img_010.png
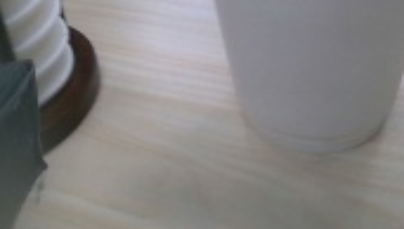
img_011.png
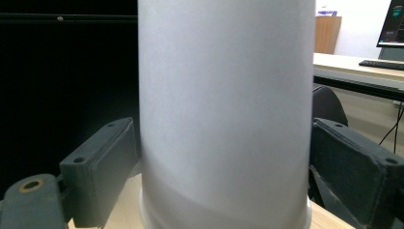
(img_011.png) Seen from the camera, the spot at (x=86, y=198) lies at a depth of 6.6 cm.
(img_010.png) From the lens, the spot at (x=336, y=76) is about 16.5 cm away.
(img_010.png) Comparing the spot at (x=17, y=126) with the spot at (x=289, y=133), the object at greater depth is the spot at (x=289, y=133).
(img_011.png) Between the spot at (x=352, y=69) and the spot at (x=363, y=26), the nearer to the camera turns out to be the spot at (x=352, y=69).
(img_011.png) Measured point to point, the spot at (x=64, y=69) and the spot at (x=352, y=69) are 157.3 cm apart.
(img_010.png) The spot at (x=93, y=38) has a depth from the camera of 26.8 cm.
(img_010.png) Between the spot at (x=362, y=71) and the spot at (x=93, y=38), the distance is 15.2 cm.
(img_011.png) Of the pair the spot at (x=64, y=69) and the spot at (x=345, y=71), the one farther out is the spot at (x=345, y=71).
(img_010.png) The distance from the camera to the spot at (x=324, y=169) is 18.6 cm.
